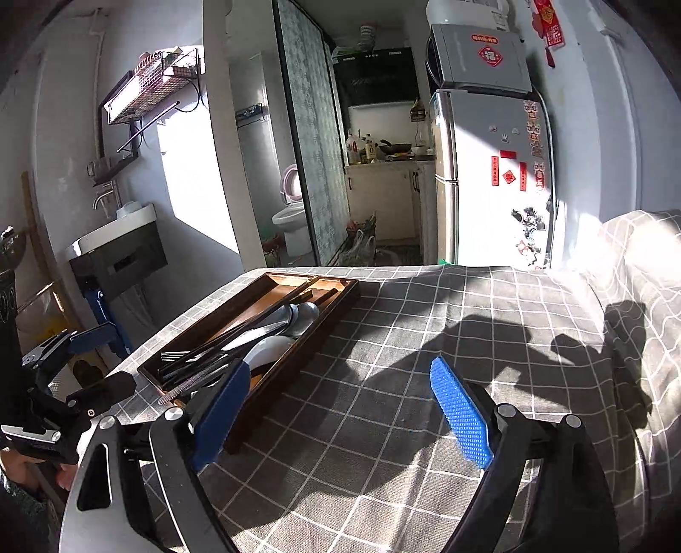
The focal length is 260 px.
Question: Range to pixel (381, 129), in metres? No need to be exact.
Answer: 2.16

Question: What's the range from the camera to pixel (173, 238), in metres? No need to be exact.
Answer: 0.83

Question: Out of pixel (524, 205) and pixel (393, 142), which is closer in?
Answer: pixel (524, 205)

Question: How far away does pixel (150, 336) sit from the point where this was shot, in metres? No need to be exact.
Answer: 0.98

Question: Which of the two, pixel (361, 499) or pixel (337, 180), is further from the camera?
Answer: pixel (337, 180)

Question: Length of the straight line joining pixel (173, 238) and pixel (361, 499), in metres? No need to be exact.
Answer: 1.00

